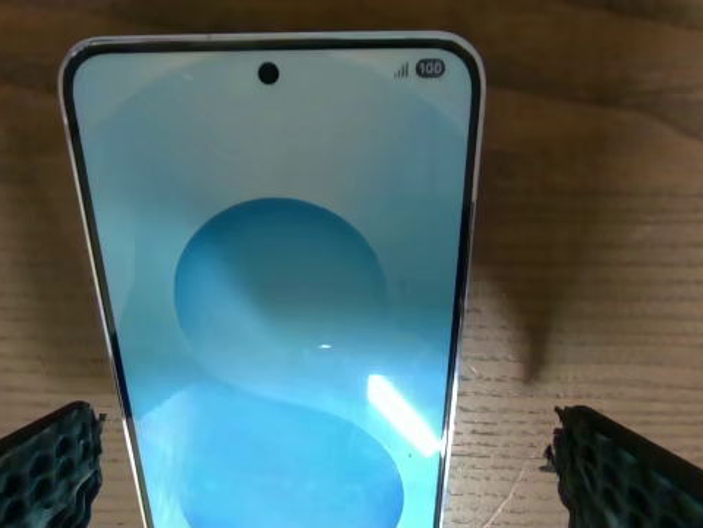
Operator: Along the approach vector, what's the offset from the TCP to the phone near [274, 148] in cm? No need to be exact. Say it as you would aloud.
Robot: one centimetre
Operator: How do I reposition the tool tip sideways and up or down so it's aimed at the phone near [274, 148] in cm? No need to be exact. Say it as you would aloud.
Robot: left one centimetre; up five centimetres
